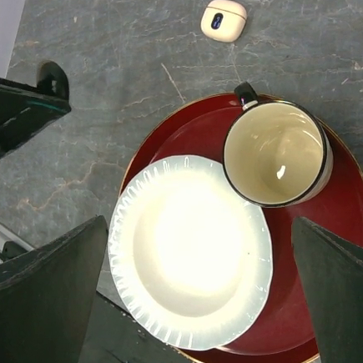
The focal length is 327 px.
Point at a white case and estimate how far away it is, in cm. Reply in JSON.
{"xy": [223, 21], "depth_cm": 37.1}
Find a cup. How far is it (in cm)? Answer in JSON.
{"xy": [275, 153], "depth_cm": 34.6}
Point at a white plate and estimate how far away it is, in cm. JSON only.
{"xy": [189, 253], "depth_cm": 38.4}
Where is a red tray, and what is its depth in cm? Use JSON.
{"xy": [346, 219], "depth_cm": 31.3}
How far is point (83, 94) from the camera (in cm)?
50.2
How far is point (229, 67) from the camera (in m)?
0.390
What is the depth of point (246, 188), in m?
0.292
